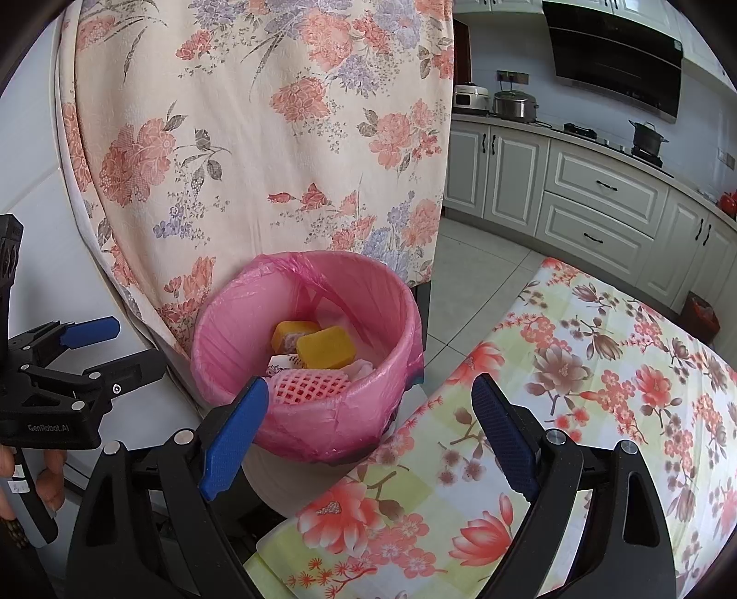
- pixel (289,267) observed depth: 36 centimeters
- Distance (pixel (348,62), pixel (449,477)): 56 centimeters
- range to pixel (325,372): 30 centimeters
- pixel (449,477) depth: 21 centimeters
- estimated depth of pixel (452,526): 17 centimeters
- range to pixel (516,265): 149 centimeters
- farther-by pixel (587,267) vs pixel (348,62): 99 centimeters
